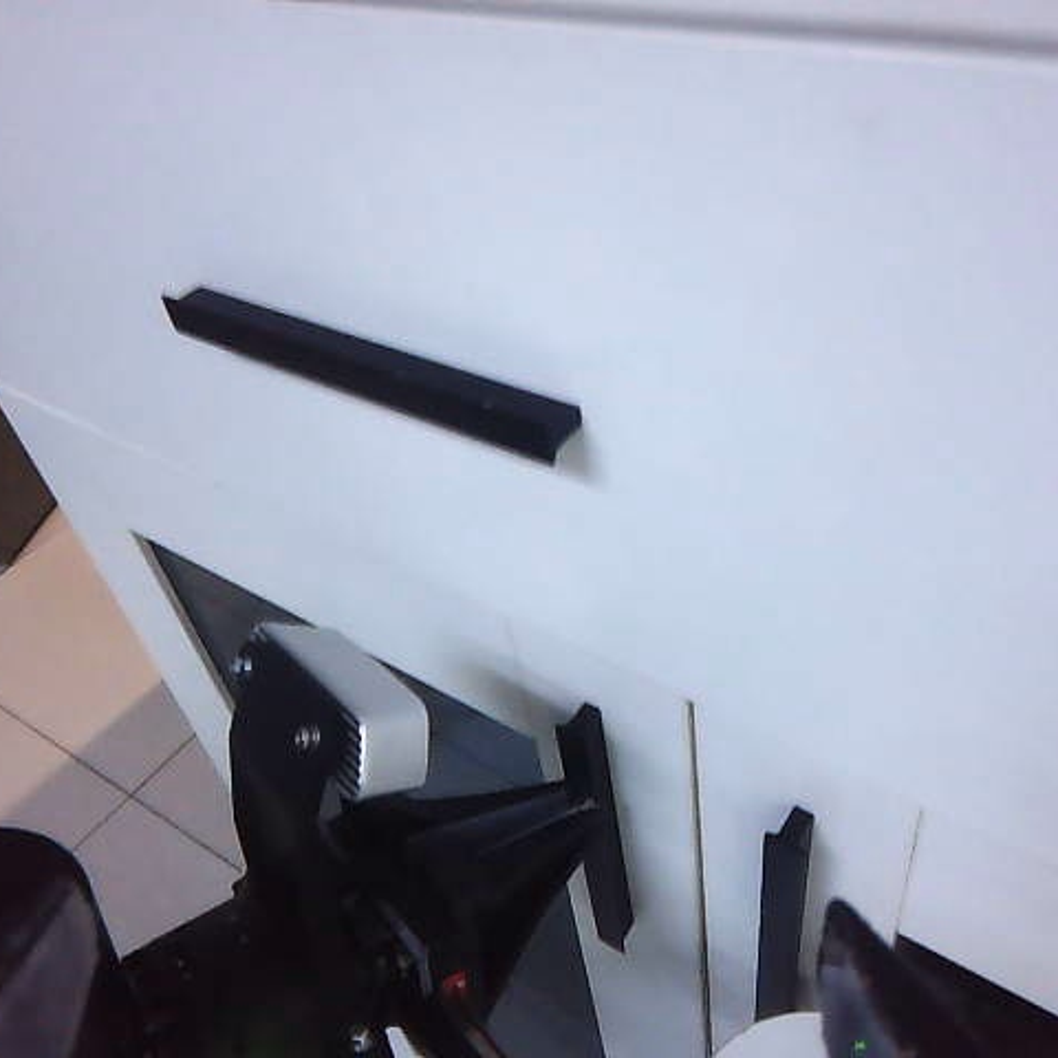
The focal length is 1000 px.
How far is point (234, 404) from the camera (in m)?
0.345
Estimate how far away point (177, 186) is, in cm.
28.6
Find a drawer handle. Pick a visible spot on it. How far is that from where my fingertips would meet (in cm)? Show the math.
Where the fingertips would meet: at (450, 916), depth ~ 9.6 cm
Drawer handle: at (378, 375), depth ~ 26.8 cm
Forward = object depth - fingertip depth = 26.8 - 9.6 = 17.2 cm
Right of the fingertips ~ -3.6 cm
Down from the fingertips ~ -7.7 cm
Straight-line distance = sqrt(forward**2 + right**2 + down**2) = sqrt(17.2**2 + (-3.6)**2 + (-7.7)**2) = 19.2 cm
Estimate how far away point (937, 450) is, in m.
0.196
